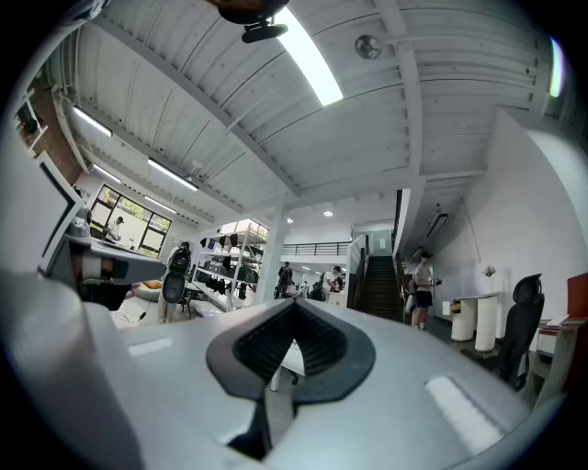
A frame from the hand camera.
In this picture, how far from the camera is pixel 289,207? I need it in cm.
286.2 centimeters
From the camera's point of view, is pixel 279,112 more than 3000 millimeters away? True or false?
false
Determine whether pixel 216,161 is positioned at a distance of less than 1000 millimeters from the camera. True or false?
false
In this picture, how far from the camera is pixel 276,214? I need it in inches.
109.8 inches
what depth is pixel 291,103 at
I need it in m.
1.228 meters
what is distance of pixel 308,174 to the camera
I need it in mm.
2293 millimeters
